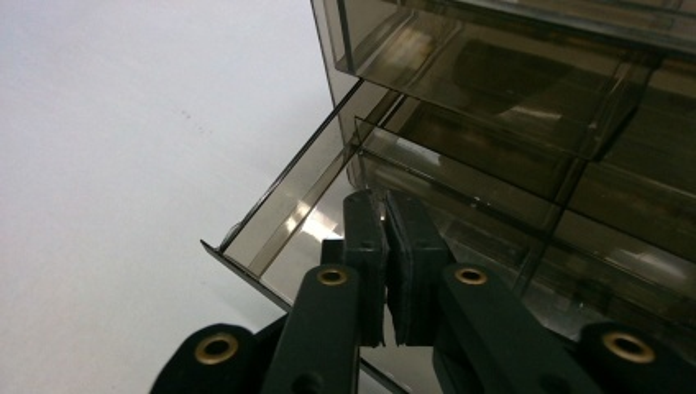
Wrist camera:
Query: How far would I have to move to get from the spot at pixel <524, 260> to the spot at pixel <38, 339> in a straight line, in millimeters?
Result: 214 millimeters
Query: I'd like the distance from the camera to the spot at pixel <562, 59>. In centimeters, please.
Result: 7.3 centimeters
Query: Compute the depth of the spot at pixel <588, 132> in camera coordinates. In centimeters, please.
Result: 8.2 centimeters
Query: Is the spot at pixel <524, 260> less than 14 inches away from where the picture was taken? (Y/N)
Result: Y
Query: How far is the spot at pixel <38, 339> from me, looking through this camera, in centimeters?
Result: 15.9 centimeters
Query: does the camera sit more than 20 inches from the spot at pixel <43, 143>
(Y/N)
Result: N
